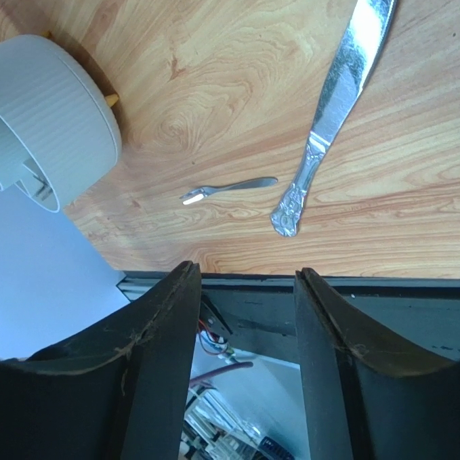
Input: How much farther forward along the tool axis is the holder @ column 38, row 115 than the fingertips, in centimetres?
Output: 19.6 centimetres
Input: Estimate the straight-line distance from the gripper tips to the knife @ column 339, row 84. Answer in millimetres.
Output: 126 millimetres
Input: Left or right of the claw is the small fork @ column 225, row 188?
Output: left
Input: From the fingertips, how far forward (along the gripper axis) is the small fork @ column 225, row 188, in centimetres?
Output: 17.5 centimetres
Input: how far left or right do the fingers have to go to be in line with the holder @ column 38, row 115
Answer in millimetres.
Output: left: 164 millimetres
